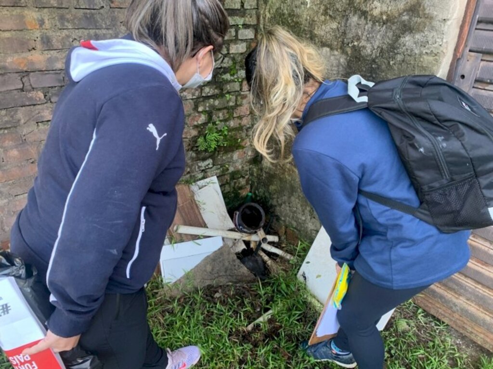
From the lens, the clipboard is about 5.2 feet away.
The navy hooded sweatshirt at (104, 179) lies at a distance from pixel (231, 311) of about 3.7 feet.
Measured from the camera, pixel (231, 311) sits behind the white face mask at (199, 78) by 2.4 feet.
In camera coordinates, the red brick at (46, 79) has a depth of 5.4 feet.
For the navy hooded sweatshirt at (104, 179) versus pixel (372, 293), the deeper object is pixel (372, 293).
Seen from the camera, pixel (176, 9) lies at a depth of 3.4 feet.
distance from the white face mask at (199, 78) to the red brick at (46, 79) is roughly 2.5 feet
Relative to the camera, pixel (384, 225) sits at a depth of 4.0 feet.
